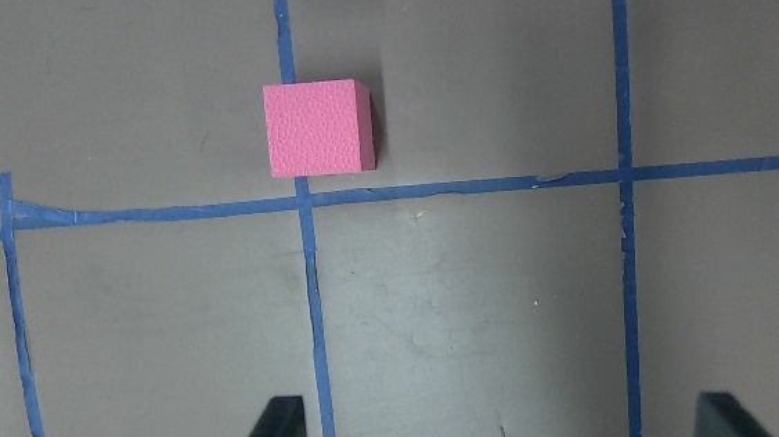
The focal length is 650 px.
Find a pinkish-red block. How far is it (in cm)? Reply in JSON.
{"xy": [318, 121], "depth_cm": 42.0}
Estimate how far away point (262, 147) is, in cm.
48.4
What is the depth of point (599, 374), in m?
0.499
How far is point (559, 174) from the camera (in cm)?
47.8
